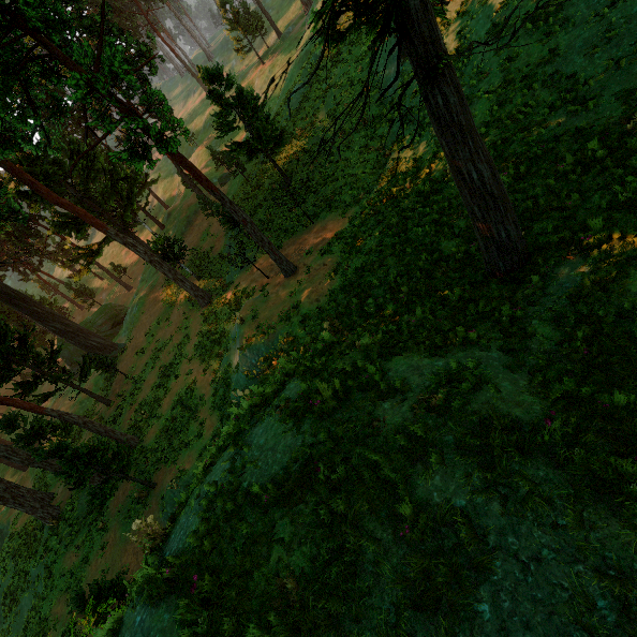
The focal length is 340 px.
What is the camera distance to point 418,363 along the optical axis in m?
6.70

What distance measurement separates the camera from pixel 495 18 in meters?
13.3

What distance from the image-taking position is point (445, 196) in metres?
12.5

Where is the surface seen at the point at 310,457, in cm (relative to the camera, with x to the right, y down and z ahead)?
(-14, 225, 554)

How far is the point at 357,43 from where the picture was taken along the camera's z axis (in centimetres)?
2362

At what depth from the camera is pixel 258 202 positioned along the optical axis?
2822 centimetres

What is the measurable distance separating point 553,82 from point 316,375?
11.5m

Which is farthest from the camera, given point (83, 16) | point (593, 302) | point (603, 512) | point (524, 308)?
point (83, 16)

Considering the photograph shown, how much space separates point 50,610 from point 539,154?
97.8 ft

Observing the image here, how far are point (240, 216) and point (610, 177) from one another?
14033 millimetres

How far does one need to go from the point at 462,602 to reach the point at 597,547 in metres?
1.29

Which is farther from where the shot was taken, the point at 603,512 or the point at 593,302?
the point at 593,302

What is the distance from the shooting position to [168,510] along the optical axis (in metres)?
17.0

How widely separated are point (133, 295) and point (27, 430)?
28640 millimetres

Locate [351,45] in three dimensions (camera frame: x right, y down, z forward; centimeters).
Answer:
(224, -1906, 2410)

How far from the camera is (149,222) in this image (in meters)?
63.3

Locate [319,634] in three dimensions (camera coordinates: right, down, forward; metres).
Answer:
(0.00, 3.38, 3.66)

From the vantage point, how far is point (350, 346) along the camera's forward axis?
9250 mm

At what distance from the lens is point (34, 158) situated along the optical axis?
2681 centimetres

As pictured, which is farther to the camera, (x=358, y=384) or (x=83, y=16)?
(x=83, y=16)

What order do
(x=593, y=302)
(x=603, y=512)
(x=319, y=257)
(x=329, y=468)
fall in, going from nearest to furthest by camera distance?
(x=603, y=512)
(x=329, y=468)
(x=593, y=302)
(x=319, y=257)

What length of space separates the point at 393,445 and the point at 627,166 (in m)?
8.73

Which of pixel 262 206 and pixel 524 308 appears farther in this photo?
pixel 262 206
